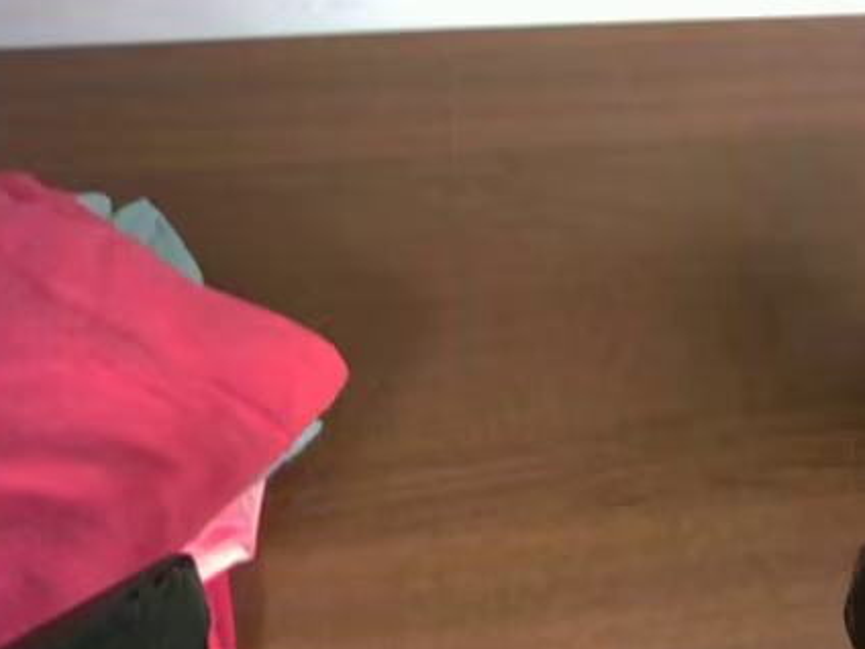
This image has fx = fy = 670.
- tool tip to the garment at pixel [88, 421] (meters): 0.221
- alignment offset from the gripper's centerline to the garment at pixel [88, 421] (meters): 0.165 left / 0.058 down
